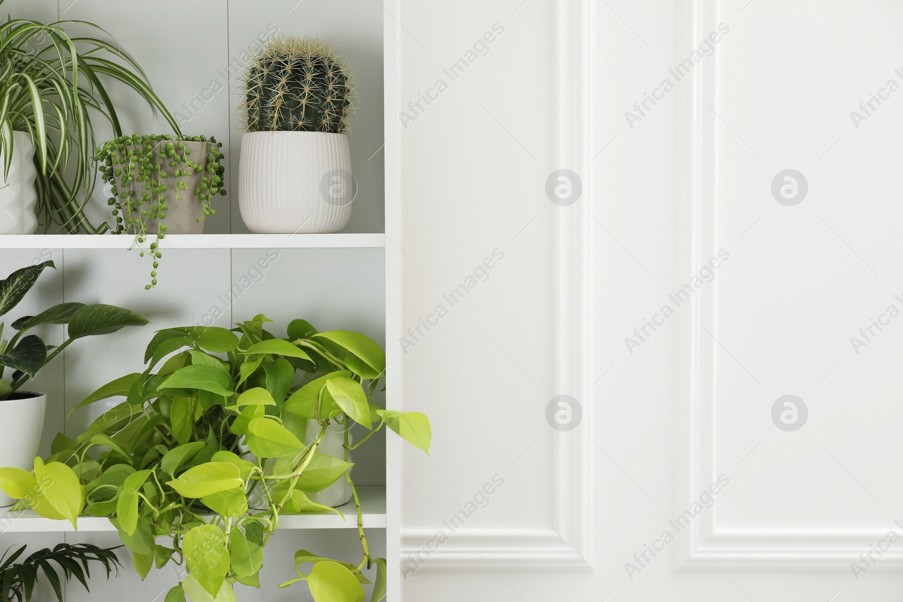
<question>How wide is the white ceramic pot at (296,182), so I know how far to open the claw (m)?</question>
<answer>0.136</answer>
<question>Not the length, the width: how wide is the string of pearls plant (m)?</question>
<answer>0.148</answer>
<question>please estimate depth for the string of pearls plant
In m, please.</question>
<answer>0.850</answer>
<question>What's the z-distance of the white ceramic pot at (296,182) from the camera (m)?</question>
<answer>0.849</answer>
